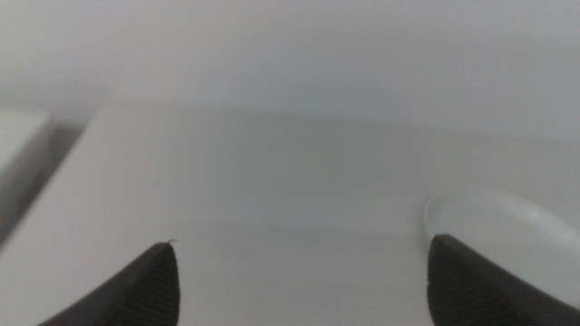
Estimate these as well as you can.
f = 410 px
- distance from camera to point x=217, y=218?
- 0.435 m
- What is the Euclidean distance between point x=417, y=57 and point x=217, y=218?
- 0.386 m
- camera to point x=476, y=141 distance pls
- 0.660 m
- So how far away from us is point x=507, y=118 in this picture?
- 0.689 m
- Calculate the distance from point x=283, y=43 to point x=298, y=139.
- 0.140 m
